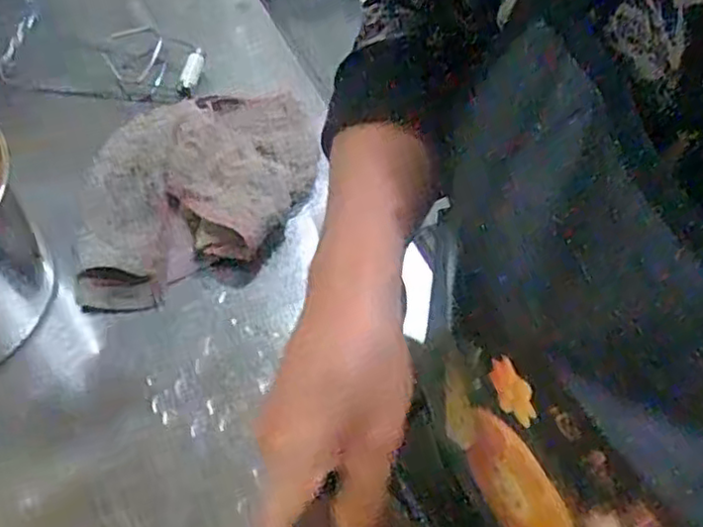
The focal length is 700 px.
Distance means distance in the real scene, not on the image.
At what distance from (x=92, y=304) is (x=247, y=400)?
0.491ft

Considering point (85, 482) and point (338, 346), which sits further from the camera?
point (85, 482)

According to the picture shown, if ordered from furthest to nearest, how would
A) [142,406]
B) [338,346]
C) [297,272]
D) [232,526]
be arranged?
1. [297,272]
2. [142,406]
3. [232,526]
4. [338,346]

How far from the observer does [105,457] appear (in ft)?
1.54

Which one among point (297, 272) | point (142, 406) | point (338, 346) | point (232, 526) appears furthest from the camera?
point (297, 272)

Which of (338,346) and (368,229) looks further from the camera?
(368,229)

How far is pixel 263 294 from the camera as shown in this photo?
1.773 ft

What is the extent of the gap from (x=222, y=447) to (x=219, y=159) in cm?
23.7

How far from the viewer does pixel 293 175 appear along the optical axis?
1.948 feet

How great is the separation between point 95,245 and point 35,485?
184 millimetres

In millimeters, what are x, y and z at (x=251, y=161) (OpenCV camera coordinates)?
(-84, -86, 589)

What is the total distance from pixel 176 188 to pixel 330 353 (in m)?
0.32

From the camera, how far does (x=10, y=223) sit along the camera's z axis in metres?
0.54

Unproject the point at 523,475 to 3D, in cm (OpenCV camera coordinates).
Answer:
(7.4, 9.1, 29.9)

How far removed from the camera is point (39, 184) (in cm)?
56.0

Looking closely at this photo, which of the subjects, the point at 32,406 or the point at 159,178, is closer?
the point at 32,406

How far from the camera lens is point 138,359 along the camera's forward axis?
0.51m

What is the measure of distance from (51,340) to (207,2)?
712 mm

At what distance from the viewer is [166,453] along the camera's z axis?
469 millimetres

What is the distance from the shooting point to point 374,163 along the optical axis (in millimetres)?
335

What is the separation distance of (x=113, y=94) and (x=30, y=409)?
35.3 cm

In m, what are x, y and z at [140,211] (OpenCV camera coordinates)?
(-0.171, -0.042, 0.564)

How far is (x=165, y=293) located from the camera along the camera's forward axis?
1.777 ft
